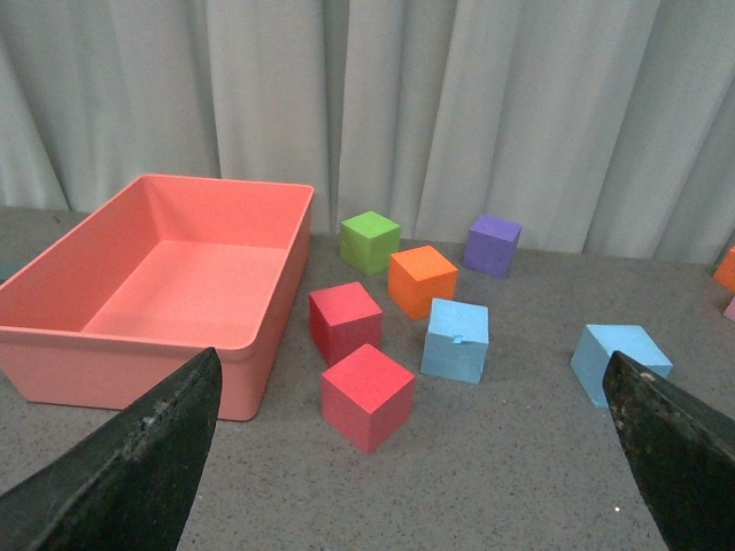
(1) left/right distance from the fingertips to the orange cube at (422, 276)
Solution: Right 5.4cm
(2) How far must I push the gripper forward so the fingertips line up with the orange cube at (422, 276)?
Solution: Around 38.6cm
